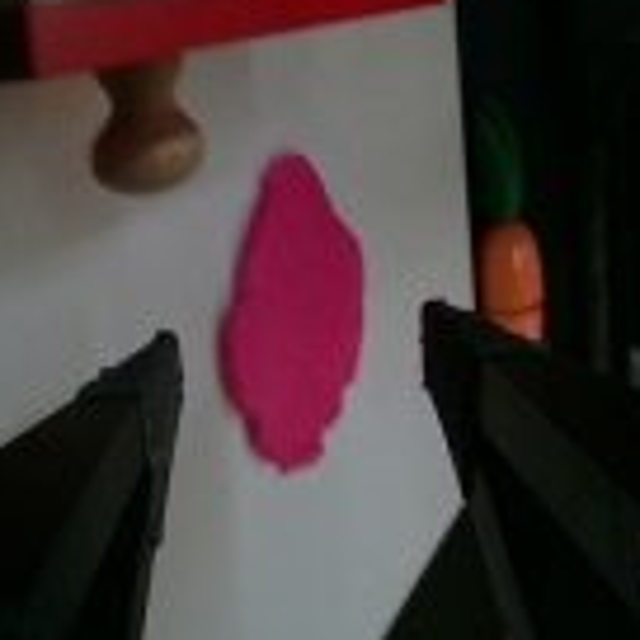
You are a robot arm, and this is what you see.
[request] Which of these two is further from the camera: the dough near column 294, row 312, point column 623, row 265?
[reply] point column 623, row 265
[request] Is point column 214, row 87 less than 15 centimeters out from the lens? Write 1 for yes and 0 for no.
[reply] 0
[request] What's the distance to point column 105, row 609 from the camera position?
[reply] 11 centimeters
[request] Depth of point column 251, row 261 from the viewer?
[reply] 25 centimeters
